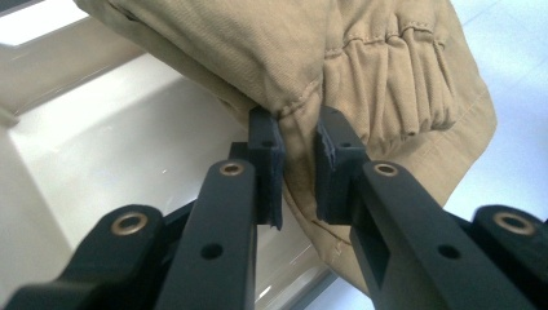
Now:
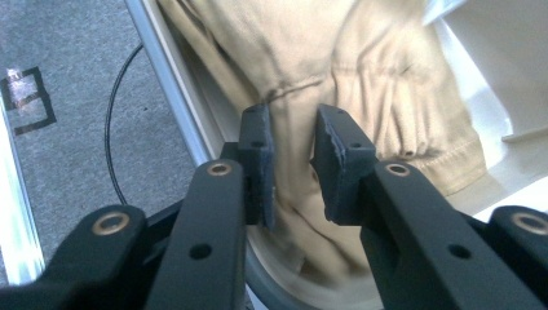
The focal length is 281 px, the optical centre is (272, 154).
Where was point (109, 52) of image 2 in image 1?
hidden
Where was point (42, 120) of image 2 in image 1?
out of view
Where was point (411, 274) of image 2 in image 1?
on the gripper
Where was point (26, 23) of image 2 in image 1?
out of view
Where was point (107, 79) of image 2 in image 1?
hidden
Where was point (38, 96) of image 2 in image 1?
out of view
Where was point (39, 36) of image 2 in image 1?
out of view
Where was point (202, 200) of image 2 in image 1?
on the gripper
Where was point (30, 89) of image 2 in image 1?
out of view
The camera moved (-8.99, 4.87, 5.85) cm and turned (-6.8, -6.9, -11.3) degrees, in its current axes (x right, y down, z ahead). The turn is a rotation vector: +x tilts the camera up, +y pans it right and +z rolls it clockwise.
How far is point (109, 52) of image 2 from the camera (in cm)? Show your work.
Match in image 1: hidden, so can't triangulate
Depth by eye: about 92.1 cm
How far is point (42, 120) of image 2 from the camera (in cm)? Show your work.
Match in image 1: out of view, so can't triangulate
Depth by eye: about 85.8 cm
